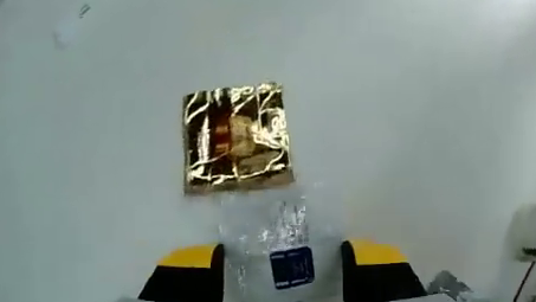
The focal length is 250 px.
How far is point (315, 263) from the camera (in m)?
0.12
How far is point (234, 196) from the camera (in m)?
0.14
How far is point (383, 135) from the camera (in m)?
0.14
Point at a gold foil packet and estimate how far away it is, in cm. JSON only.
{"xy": [233, 124], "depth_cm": 14.8}
